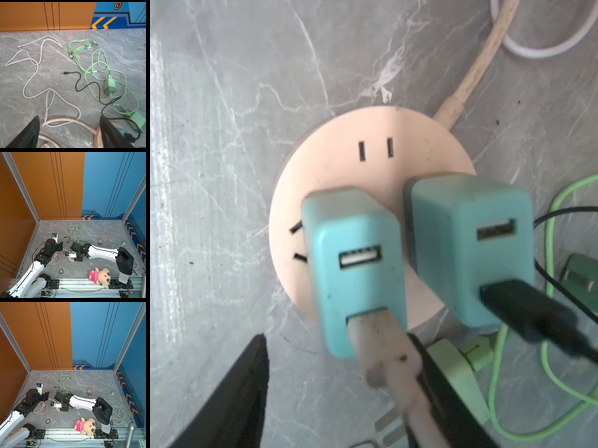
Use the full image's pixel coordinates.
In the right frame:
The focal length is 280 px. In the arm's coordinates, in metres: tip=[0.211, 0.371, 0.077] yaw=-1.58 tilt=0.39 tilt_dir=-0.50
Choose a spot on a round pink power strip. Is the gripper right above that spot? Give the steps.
Round pink power strip: pixel (333, 147)
Spot straight below the gripper: (315, 273)
Error right in the picture ≈ 0.003 m
Error up in the picture ≈ 0.063 m
Picture right, in the arm's axes = (cos(yaw), sin(yaw)) = (cos(-1.58), sin(-1.58)) = (-0.009, -1.000)
Picture up, in the arm's axes = (-sin(yaw), cos(yaw)) = (1.000, -0.009)
Move = error right × picture right + error up × picture up = 0.003 × (-0.009, -1.000) + 0.063 × (1.000, -0.009) = (0.063, -0.004) m
New position = tip + move = (0.211, 0.371) + (0.063, -0.004) = (0.274, 0.367) m
Distance to move = √(0.063² + (-0.004)²) = 0.063 m
Lined up (within 0.02 m)? 0.063 ≥ 0.02, so no
